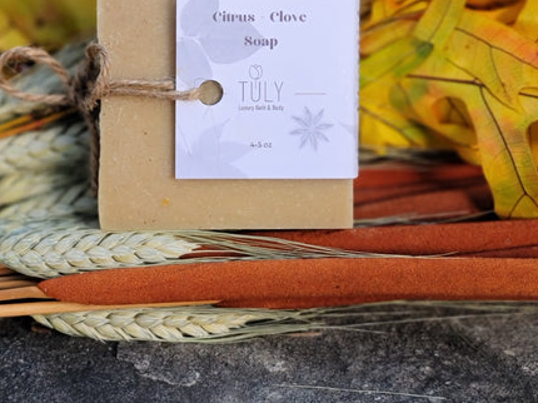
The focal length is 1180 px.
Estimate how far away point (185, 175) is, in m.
0.335
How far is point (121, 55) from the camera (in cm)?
33.7
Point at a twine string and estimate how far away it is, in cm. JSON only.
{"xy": [81, 86], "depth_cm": 35.1}
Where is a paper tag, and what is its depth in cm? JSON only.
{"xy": [268, 85], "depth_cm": 33.5}
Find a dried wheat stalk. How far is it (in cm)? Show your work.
Pixel: (177, 324)
Opposite edges: (39, 322), (317, 324)
Apparent size = sqrt((317 - 39)^2 + (324 - 322)^2) = 278 px
Physical size: about 7.9 cm
Depth = focal length * physical size / apparent size = 1180 * 7.9 / 278 = 33.5 cm
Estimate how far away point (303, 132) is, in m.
0.335
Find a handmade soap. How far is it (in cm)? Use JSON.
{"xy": [153, 59], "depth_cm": 33.6}
